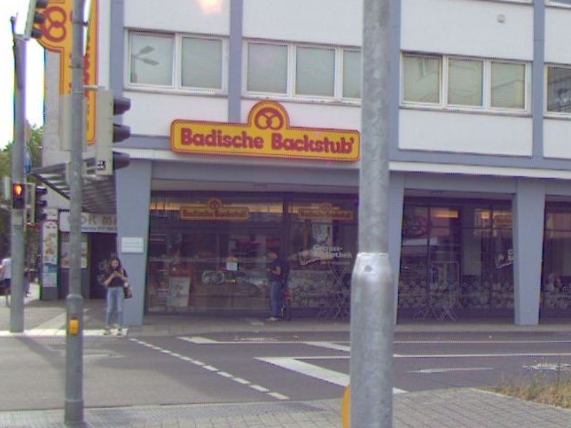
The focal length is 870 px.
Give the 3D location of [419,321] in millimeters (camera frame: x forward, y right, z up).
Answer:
(19733, 3083, -2364)

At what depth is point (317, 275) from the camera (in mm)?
24190

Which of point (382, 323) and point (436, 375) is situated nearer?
point (382, 323)

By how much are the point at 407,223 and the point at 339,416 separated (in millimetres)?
24027

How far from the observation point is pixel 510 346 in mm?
13649

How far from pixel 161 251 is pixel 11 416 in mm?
21122

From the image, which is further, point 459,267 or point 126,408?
point 459,267

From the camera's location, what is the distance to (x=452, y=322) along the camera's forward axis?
1943 cm

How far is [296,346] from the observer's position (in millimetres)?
13699

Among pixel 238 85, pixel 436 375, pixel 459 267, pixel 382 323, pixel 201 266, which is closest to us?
pixel 382 323

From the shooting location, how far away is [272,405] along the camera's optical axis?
8583 mm

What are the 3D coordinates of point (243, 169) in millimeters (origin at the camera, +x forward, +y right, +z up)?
(23676, -1062, 1114)

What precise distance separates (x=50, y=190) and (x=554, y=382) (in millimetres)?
28325

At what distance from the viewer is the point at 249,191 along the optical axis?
29.3 m

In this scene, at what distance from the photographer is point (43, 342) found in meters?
14.4

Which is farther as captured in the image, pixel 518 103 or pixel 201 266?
pixel 201 266

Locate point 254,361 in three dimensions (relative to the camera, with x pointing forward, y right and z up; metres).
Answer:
(12.26, -0.41, -1.99)

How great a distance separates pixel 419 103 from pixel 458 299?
20.7 ft

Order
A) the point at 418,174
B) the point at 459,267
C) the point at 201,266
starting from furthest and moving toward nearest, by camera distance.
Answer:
the point at 201,266 → the point at 459,267 → the point at 418,174

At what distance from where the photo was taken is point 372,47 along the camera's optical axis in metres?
3.17

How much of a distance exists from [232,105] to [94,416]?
44.4 ft

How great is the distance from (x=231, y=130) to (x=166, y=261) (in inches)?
273

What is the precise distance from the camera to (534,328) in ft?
58.3
